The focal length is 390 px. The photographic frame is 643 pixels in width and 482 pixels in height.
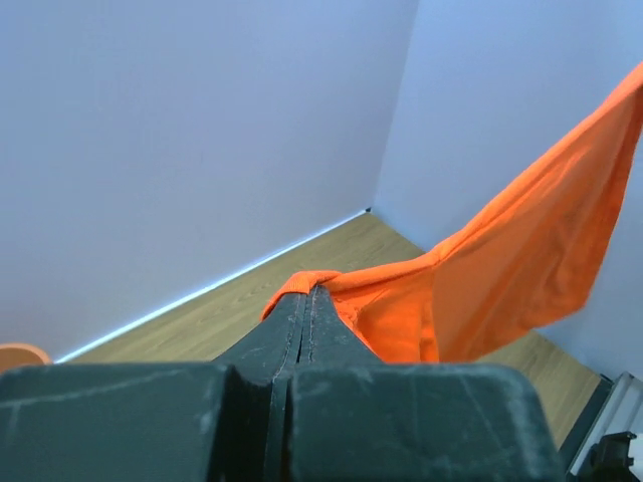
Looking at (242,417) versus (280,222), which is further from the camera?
(280,222)

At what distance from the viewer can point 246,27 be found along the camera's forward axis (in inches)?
24.08

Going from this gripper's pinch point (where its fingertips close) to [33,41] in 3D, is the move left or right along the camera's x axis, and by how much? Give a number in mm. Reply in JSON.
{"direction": "left", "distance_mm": 329}

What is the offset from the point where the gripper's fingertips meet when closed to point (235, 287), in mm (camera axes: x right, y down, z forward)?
(-195, 76, 740)

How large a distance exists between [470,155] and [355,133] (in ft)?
0.90

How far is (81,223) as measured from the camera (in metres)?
0.61

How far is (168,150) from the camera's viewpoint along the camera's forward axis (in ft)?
2.10

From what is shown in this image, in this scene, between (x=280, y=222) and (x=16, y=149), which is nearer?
(x=16, y=149)

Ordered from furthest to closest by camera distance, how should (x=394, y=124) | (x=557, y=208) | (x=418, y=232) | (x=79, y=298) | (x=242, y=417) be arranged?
(x=418, y=232) > (x=394, y=124) > (x=79, y=298) > (x=557, y=208) > (x=242, y=417)

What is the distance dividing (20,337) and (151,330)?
209mm

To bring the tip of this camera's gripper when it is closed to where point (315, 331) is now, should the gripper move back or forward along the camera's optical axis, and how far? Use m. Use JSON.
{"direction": "back", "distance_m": 0.055}

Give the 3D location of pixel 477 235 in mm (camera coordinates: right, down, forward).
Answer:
(76, -6, 195)

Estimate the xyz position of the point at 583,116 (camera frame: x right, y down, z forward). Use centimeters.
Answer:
(47.5, -23.8, 71.4)

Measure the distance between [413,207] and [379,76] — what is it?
14.43 inches

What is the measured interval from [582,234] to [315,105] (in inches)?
26.49

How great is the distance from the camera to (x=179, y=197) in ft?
2.33

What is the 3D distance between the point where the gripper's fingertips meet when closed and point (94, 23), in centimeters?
51.7

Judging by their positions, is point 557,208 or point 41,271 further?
point 41,271

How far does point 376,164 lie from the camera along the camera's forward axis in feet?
3.57

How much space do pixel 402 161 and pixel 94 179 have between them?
74.3 cm

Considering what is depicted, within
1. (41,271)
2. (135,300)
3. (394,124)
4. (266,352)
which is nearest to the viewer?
(266,352)

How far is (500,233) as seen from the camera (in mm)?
200

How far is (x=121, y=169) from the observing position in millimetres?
605

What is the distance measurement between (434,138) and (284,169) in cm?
38.4

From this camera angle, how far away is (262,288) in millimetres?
900

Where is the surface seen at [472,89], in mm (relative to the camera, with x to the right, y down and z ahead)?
(321, -340, 845)

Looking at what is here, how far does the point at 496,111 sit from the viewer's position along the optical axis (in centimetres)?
82.5
